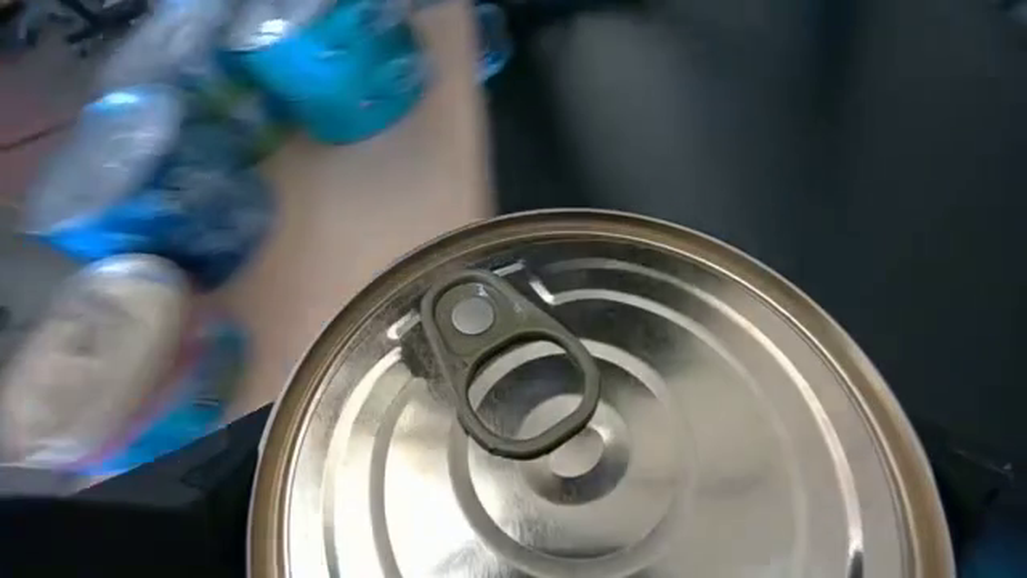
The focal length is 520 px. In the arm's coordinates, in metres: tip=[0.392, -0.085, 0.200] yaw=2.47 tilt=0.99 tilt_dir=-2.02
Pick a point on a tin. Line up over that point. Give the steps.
Tin: pixel (594, 408)
Going straight down, the gripper lands at: (566, 384)
Error right in the image: about 0.011 m
Error up in the image: about -0.018 m
Image right, in the arm's axes = (cos(yaw), sin(yaw)) = (cos(2.47), sin(2.47)) = (-0.783, 0.622)
Image up, in the arm's axes = (-sin(yaw), cos(yaw)) = (-0.622, -0.783)
Move = error right * image right + error up * image up = 0.011 * (-0.783, 0.622) + (-0.018) * (-0.622, -0.783) = (0.003, 0.021) m
New position = tip + move = (0.392, -0.085) + (0.003, 0.021) = (0.395, -0.064) m
Distance to move = sqrt(0.003^2 + 0.021^2) = 0.021 m
Lined up already (within 0.02 m)? 0.021 >= 0.02, so no
